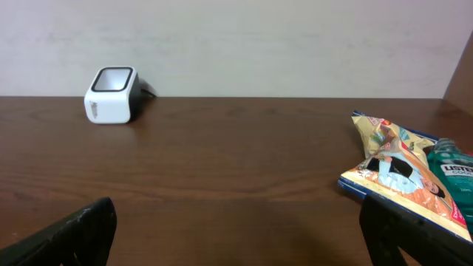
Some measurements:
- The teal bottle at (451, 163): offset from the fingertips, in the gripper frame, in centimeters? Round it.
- right by 31 centimeters / down by 11 centimeters / forward by 22 centimeters
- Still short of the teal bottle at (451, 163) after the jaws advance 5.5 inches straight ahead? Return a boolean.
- true
